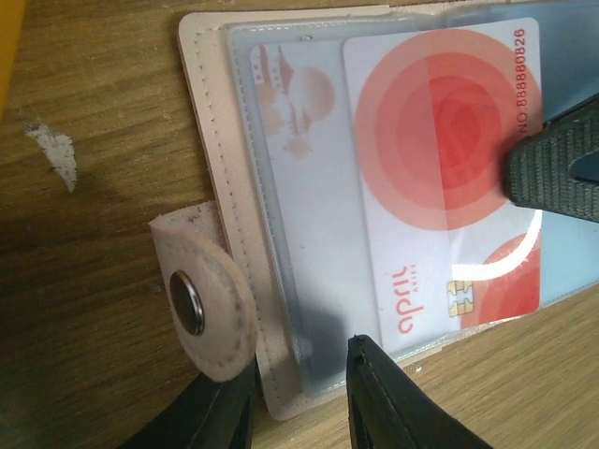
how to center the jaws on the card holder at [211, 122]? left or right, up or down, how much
Left by 2 centimetres, then up by 6 centimetres.

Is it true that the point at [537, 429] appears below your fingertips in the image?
Yes.

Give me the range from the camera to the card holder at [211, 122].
9 centimetres.

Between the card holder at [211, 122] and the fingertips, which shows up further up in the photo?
The card holder at [211, 122].

